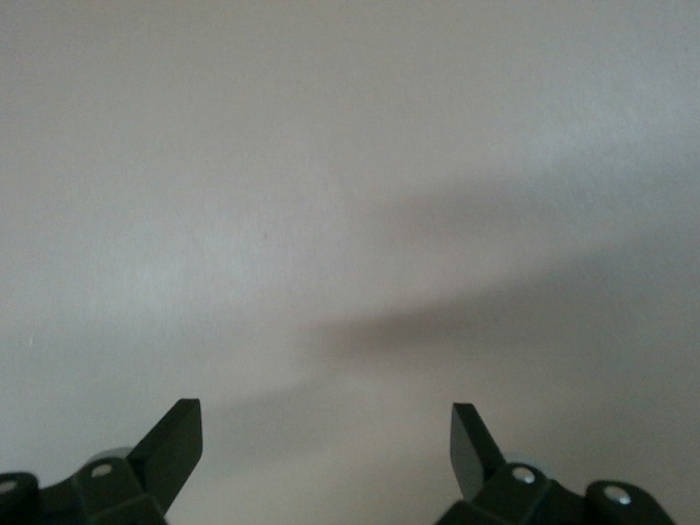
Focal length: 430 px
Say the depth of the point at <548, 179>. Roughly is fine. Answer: 25 cm
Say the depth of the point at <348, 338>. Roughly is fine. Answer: 26 cm
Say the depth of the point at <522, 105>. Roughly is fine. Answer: 25 cm
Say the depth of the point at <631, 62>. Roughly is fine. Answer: 24 cm
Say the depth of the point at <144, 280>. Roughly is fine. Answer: 27 cm
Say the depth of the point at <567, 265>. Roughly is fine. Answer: 25 cm
